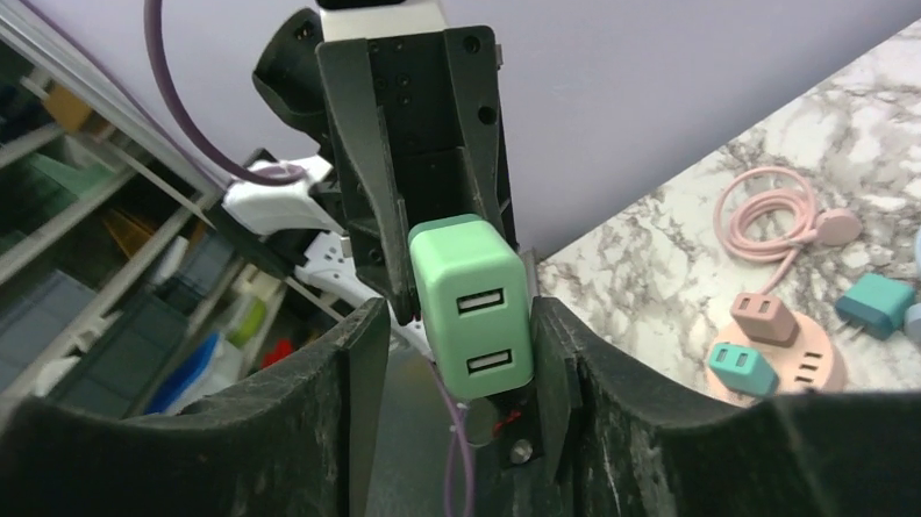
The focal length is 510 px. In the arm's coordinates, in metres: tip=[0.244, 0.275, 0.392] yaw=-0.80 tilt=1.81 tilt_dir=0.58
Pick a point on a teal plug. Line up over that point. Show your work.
Teal plug: pixel (469, 270)
Spot straight below the gripper: (462, 303)
Error right in the image ≈ 0.017 m
Error up in the image ≈ -0.014 m (measured parallel to the ground, though from here the point appears above the landing spot)
Image right, in the arm's axes = (cos(yaw), sin(yaw)) = (cos(-0.80), sin(-0.80)) = (0.697, -0.717)
Image up, in the arm's axes = (-sin(yaw), cos(yaw)) = (0.717, 0.697)
Move = error right × image right + error up × image up = 0.017 × (0.697, -0.717) + (-0.014) × (0.717, 0.697) = (0.002, -0.022) m
Target = tip + move = (0.244, 0.275) + (0.002, -0.022) = (0.246, 0.253) m
Length of the move = √(0.002² + (-0.022)²) = 0.022 m
Already lined up (within 0.02 m)? 0.022 ≥ 0.02, so no
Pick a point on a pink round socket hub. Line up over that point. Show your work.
Pink round socket hub: pixel (808, 363)
Spot straight below the gripper: (462, 303)
Error right in the image ≈ 0.082 m
Error up in the image ≈ 0.180 m (measured parallel to the ground, though from here the point appears below the landing spot)
Image right, in the arm's axes = (cos(yaw), sin(yaw)) = (cos(-0.80), sin(-0.80)) = (0.697, -0.717)
Image up, in the arm's axes = (-sin(yaw), cos(yaw)) = (0.717, 0.697)
Move = error right × image right + error up × image up = 0.082 × (0.697, -0.717) + 0.180 × (0.717, 0.697) = (0.186, 0.067) m
Target = tip + move = (0.244, 0.275) + (0.186, 0.067) = (0.430, 0.342) m
Length of the move = √(0.186² + 0.067²) = 0.198 m
Already lined up (within 0.02 m)? 0.198 ≥ 0.02, so no
